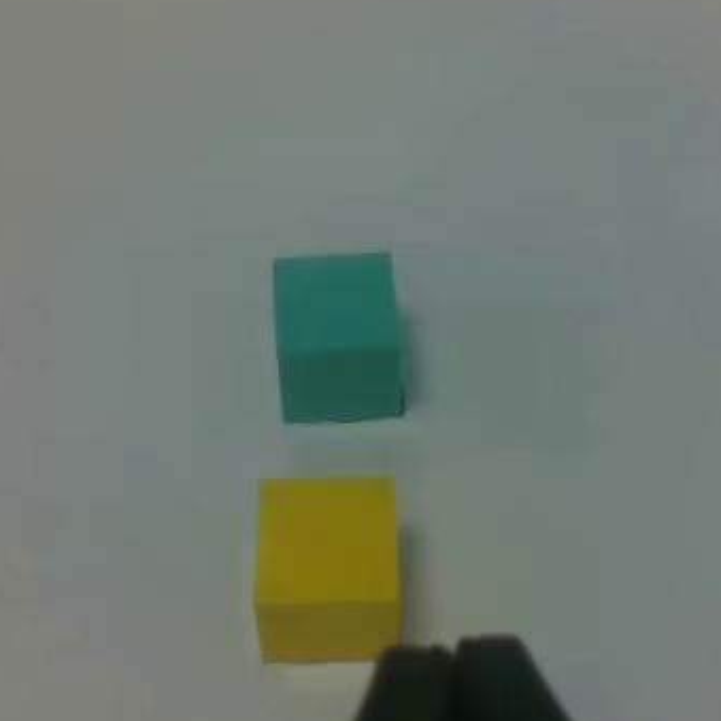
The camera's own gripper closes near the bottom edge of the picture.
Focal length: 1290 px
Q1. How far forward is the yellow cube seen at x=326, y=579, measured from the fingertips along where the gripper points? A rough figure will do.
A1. 21cm

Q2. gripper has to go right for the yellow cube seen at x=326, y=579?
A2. no

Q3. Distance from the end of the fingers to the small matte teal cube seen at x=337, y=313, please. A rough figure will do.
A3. 30cm

